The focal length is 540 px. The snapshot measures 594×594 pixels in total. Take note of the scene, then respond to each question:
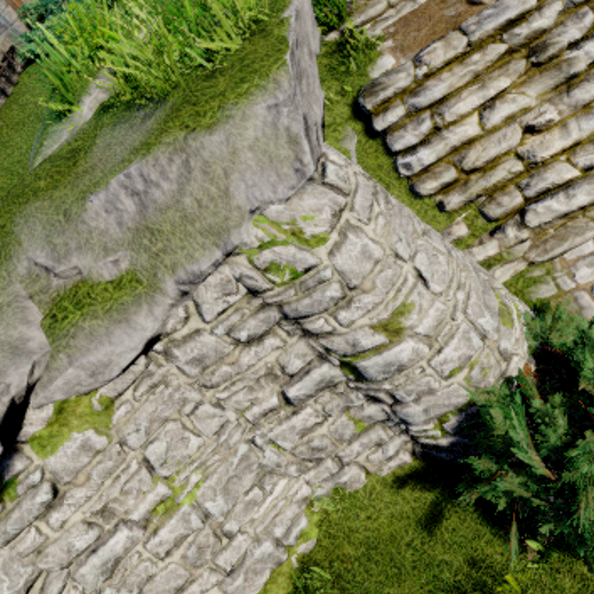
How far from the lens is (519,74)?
676 cm

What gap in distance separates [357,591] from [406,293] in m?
3.27

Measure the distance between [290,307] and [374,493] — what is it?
2.76 meters

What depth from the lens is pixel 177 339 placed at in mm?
4710

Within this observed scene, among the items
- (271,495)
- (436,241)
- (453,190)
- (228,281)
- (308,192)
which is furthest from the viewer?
(453,190)

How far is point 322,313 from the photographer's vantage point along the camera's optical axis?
467 centimetres

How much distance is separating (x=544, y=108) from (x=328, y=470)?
16.8 ft

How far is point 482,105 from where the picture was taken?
6998 millimetres

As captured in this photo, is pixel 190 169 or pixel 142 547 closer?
pixel 190 169

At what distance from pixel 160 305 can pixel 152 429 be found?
1231 mm

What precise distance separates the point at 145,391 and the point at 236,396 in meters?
0.87

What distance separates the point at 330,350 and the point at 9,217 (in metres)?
3.37

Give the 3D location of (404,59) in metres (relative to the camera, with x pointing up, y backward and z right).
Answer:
(3.49, -7.49, 1.57)

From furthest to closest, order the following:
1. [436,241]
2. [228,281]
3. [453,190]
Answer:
[453,190] > [436,241] > [228,281]

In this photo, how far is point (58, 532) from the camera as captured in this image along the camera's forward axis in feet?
16.2

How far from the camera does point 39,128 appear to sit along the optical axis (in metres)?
6.58

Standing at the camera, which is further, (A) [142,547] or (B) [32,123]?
(B) [32,123]

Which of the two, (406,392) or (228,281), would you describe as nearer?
(228,281)

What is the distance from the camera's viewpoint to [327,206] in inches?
166

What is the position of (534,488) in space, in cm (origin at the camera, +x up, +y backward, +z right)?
(-157, -487, 199)

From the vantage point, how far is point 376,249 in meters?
4.50

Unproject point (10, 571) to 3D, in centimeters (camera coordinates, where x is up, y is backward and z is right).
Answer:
(-221, -476, -237)

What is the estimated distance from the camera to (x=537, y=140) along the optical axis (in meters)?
6.73
